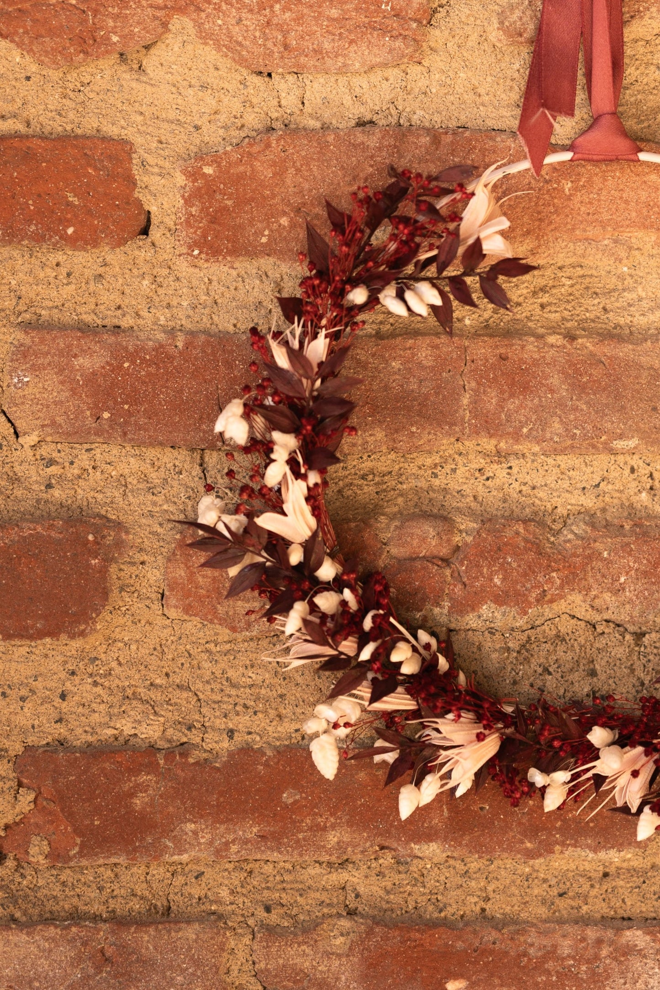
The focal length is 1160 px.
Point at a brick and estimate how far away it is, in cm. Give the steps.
Position in the image: (303, 177)
Opposite edges: (181, 219), (514, 136)
Apparent size = √((514 − 181)² + (219 − 136)²) = 343 px
Actual size ≈ 18.0 cm
Depth = focal length × actual size ÷ apparent size = 1160 × 18.0 ÷ 343 = 60.9 cm
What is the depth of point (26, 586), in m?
0.606
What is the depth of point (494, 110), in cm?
61.9
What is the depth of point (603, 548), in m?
0.618
